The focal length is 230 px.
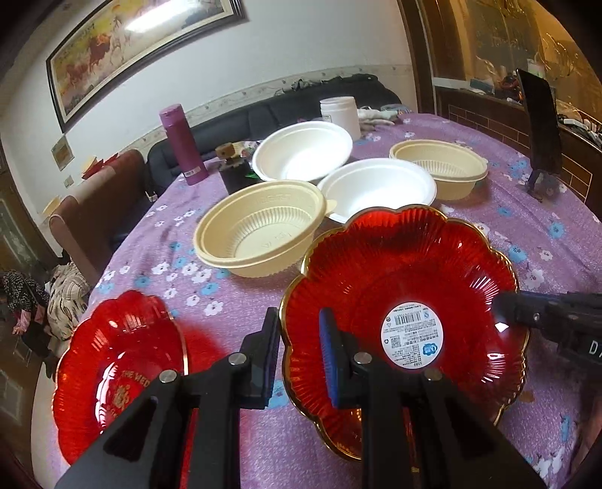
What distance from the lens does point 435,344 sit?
122 millimetres

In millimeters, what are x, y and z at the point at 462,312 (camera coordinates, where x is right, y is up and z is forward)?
(112, -40, 127)

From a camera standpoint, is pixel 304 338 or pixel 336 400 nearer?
pixel 336 400

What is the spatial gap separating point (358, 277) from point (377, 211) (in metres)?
0.045

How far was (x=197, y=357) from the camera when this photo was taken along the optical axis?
170 mm

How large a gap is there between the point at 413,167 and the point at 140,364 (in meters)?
0.359

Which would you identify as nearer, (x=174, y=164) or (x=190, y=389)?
(x=190, y=389)

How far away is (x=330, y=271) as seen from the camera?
0.142m

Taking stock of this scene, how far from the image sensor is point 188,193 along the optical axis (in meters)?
0.489

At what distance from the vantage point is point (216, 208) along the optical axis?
268 millimetres

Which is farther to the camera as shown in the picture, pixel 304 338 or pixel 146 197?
pixel 146 197

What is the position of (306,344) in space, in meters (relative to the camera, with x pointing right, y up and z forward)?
(0.004, -0.050, 0.119)

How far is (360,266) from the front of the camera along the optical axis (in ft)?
0.489

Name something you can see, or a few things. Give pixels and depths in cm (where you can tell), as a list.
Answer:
- white sticker (412, 335): 12.8 cm
- white jar (340, 112): 43.5 cm
- stand (534, 180)
- magenta flask (182, 145): 47.1 cm

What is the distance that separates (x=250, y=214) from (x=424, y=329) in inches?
9.55

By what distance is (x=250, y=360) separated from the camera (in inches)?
3.07

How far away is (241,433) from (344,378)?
0.341ft

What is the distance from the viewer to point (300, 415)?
12.4 cm
